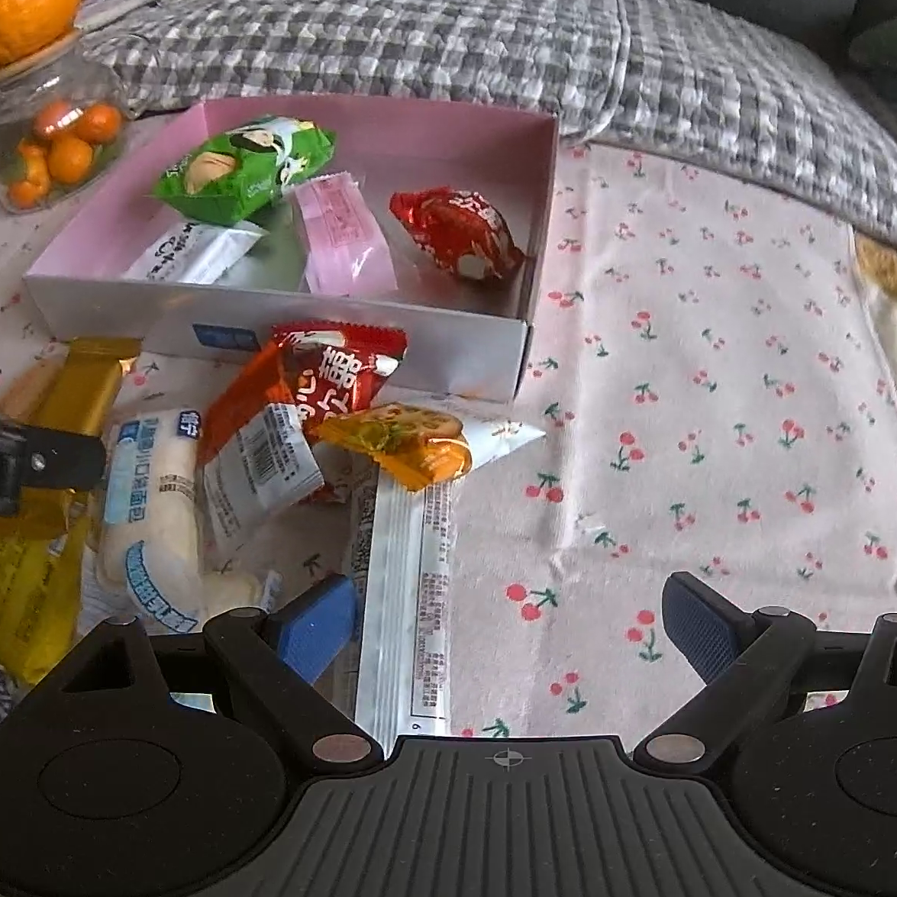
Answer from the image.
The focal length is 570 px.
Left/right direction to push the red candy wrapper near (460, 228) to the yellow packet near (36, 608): left.
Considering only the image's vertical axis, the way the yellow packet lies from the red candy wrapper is down.
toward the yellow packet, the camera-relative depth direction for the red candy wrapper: closer
